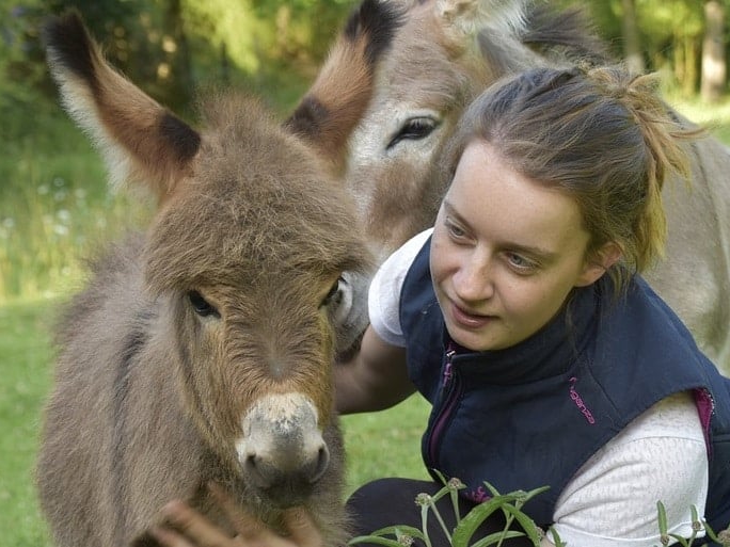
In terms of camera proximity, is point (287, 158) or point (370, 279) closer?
point (287, 158)

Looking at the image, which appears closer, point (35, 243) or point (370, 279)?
point (370, 279)

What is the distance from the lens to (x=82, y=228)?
12334 mm

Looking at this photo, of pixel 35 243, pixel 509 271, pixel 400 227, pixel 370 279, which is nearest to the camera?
pixel 509 271

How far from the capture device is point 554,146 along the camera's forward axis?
2.61 m

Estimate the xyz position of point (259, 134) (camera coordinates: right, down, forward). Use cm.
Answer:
(-27, -36, 284)

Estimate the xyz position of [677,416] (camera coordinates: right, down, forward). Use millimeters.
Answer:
(771, 353, 2696)

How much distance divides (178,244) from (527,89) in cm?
99

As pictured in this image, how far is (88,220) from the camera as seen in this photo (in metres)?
12.8

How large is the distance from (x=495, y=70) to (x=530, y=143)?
2136 millimetres

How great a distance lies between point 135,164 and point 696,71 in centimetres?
2670

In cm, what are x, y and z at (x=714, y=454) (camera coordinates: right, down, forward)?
(89, 46, 279)

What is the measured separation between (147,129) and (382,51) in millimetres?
807

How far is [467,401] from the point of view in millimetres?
3011

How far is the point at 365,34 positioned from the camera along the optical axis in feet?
10.6

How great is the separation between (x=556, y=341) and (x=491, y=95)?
0.68 meters

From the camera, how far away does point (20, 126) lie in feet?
65.3

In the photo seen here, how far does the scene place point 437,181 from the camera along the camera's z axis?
14.0ft

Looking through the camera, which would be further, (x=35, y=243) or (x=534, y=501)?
(x=35, y=243)

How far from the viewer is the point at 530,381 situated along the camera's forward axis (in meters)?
2.89

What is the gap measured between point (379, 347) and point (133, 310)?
783 millimetres

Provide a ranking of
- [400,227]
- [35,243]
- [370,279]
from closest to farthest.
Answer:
[370,279] → [400,227] → [35,243]

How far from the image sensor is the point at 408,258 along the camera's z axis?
3.45 metres
